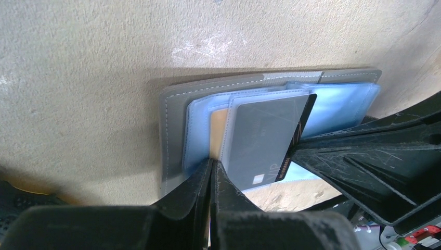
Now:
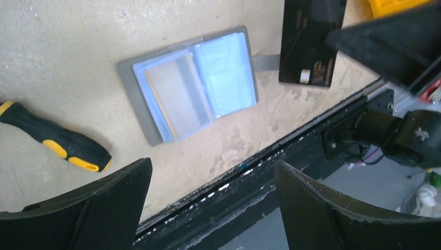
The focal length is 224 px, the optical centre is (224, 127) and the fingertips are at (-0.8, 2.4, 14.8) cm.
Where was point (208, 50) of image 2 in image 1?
[320, 99]
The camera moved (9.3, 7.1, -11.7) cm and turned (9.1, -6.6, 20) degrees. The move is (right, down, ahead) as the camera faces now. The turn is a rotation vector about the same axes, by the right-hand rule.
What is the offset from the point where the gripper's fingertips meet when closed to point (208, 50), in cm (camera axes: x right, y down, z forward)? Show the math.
In image 1: (320, 99)
Lens distortion: small
Corrected for the turn = (320, 99) rotated by (-9.1, 6.6, -20) degrees = (339, 97)
Disparity in x = 339 − 208 = 131 px
Pixels from centre = 339 − 224 = 115 px
Depth = (focal length × move right − pixels from centre × move ahead) / disparity = (224 × 9.3 − 115 × (-11.7)) / 131 = (2083.2 − (-1345.5)) / 131 = 3428.7 / 131 = 26.2 cm
Right of the camera = (x − centre x) × depth / focal length = (208 − 224) × 26.2 / 224 = -1.9 cm
Down from the camera = (y − centre y) × depth / focal length = (50 − 127) × 26.2 / 224 = -9.0 cm
From the fingertips = (right, down, depth) − fingertips = (-1.9, -9.0, 26.2) − (-0.8, 2.4, 14.8) = (-1.1, -11.4, 11.4) cm
Between the fingers? no
